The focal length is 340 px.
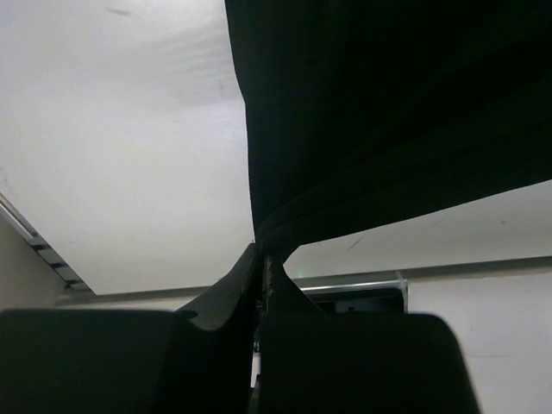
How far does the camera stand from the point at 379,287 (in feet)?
1.041

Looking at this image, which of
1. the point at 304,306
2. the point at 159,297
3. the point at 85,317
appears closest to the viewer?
the point at 85,317

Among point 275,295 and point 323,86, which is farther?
point 323,86

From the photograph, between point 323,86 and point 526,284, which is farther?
point 526,284

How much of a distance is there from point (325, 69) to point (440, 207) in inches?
4.78

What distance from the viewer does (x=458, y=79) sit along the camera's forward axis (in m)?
0.193

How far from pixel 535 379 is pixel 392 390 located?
1.651ft

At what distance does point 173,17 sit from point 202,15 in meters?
0.017

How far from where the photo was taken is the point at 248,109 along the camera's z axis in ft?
0.713

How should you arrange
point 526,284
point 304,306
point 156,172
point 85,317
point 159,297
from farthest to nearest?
point 159,297
point 526,284
point 156,172
point 304,306
point 85,317

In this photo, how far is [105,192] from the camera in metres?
0.279

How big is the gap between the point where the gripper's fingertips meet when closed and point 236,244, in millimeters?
158

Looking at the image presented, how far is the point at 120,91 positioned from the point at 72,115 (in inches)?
1.73

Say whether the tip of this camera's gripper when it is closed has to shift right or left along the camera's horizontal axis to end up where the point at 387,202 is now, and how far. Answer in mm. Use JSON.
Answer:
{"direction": "right", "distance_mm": 80}

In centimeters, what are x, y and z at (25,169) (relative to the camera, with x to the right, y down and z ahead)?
(-20.3, -3.3, 27.2)

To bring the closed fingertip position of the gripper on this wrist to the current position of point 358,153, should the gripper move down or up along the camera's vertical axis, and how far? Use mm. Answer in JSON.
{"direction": "up", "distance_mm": 52}

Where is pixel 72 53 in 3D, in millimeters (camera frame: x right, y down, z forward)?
(-127, -98, 209)

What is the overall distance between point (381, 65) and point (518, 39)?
0.070 meters

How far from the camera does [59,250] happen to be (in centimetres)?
33.3

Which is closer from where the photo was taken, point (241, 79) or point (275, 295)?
point (275, 295)

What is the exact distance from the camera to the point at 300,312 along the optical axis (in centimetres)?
7.6

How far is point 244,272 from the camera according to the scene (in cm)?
10.7

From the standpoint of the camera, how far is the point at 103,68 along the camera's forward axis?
21.3cm

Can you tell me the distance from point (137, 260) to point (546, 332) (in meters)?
0.413

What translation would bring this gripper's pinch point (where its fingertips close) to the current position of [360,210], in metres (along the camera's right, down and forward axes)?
(0.063, -0.017, 0.078)

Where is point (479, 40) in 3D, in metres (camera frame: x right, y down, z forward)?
(0.110, -0.092, 0.182)

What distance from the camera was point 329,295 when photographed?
0.328 metres
